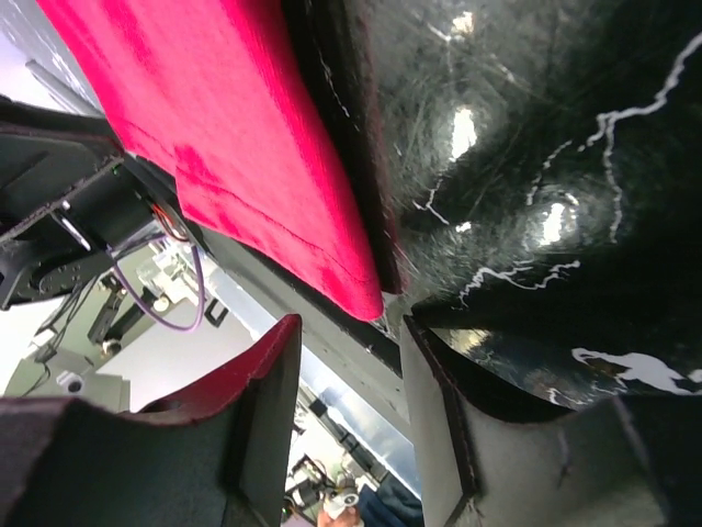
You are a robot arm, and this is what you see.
The z-distance from the camera to the spot at (207,346) is two hundred thirty-eight centimetres.
The spot at (602,329) has a depth from the camera of eight centimetres.
The distance separating the spot at (364,385) and the spot at (316,282) is roughly fifteen centimetres.
